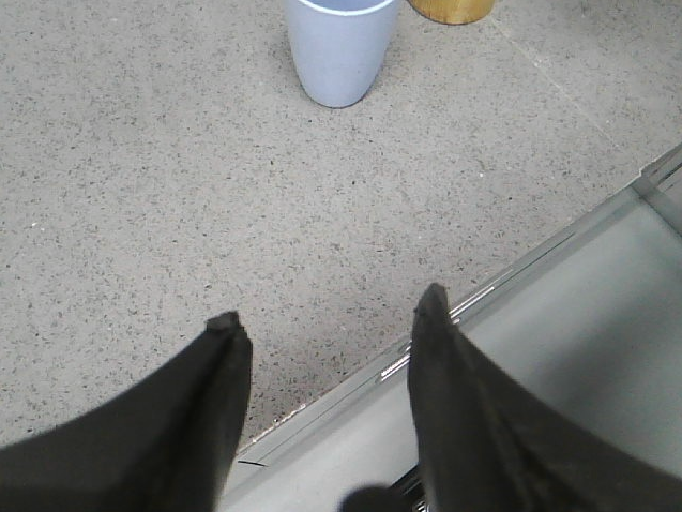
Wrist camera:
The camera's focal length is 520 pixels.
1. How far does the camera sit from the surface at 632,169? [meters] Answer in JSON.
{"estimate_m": 0.398}
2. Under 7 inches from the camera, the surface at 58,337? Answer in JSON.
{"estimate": false}
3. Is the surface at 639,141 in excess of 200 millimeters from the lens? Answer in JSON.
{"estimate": true}
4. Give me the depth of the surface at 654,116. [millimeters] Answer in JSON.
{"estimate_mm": 419}
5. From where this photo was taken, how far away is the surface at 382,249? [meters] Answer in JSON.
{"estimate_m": 0.363}
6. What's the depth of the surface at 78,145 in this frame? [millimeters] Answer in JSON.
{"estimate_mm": 381}
